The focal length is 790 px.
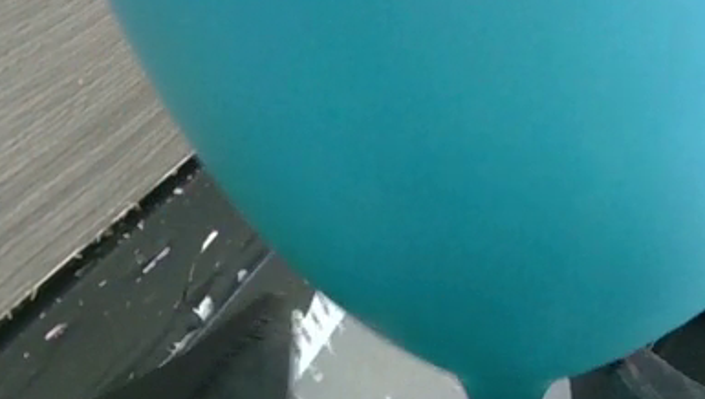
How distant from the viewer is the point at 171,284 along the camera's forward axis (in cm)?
38.8

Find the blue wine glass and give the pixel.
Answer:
(552, 46)

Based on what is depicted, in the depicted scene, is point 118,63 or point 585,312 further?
point 118,63

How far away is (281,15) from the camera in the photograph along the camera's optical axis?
2.67 inches

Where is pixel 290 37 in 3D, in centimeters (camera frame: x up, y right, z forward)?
(1.4, -0.5, 6.9)

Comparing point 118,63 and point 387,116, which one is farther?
point 118,63

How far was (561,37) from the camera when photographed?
0.062 m

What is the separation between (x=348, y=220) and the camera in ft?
0.266

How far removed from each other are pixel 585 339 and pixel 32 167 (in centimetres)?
29.9

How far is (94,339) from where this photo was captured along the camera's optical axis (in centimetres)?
35.4

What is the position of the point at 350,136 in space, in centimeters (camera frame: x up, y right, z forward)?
(0.6, 0.0, 7.4)

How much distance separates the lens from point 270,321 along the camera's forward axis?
126mm

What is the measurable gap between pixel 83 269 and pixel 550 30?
0.325m

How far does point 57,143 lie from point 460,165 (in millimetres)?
310

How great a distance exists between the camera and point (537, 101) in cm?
6.6

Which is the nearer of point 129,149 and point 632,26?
point 632,26

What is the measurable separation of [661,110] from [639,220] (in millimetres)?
12

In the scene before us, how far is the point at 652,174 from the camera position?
6.9cm
